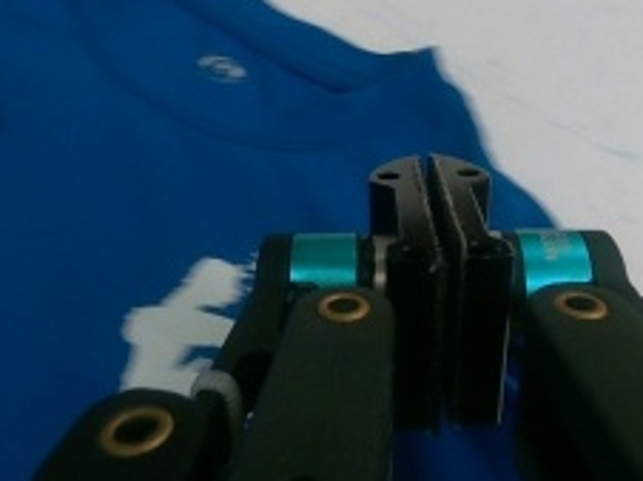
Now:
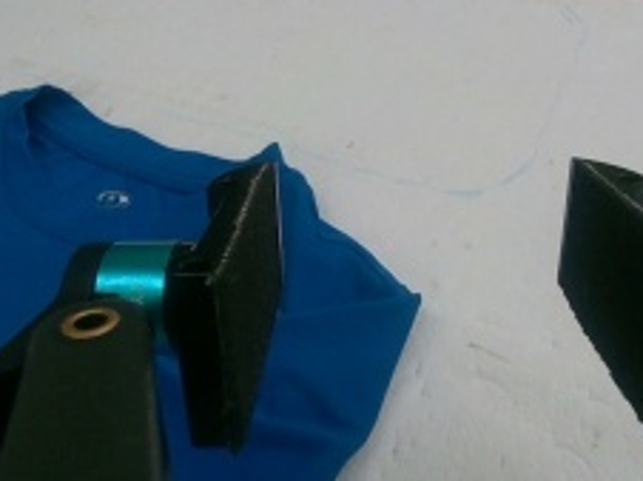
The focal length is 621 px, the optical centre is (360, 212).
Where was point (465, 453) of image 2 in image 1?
hidden
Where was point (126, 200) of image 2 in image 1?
[240, 74]
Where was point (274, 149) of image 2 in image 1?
[427, 57]
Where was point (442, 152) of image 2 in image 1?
[593, 96]
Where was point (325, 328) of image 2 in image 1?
hidden
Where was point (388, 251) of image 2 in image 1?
[546, 208]
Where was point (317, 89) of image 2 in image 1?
out of view
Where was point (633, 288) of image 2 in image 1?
on the gripper
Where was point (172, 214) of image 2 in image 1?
[301, 108]
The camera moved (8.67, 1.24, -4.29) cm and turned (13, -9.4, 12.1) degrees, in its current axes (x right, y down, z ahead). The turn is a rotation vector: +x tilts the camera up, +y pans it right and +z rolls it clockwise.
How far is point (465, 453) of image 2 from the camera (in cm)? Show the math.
In image 1: hidden, so can't triangulate
Depth by eye ~ 17.7 cm
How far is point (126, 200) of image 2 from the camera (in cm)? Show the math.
In image 1: (240, 74)
Lens distortion: small
Corrected for the turn = (240, 74) rotated by (-13, 9.4, -12.1) degrees = (334, 234)
Parallax in x = 334 - 126 = 208 px
Pixels from centre = 334 - 360 = -26 px
Depth = (focal length * move right - pixels from centre * move ahead) / parallax = (621 * 8.67 - (-26) * (-4.29)) / 208 = (5384.07 - 111.54) / 208 = 5272.53 / 208 = 25.3 cm
